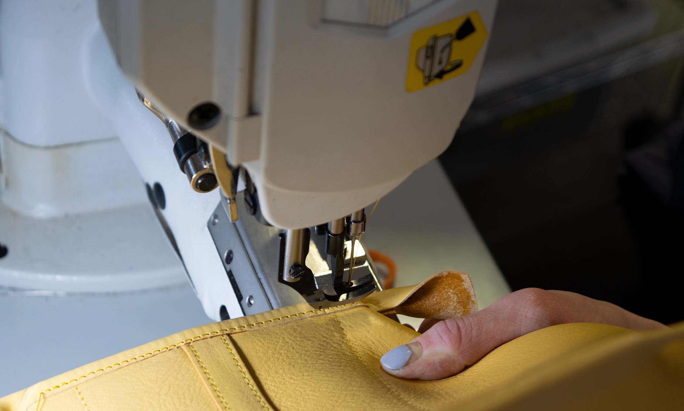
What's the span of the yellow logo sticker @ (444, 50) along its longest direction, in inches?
About 1.3in

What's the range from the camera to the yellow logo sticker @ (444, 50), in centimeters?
About 30.5cm

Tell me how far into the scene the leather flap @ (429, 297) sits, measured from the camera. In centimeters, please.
About 37.1cm

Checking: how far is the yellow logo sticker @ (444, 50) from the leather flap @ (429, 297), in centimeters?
About 11.2cm

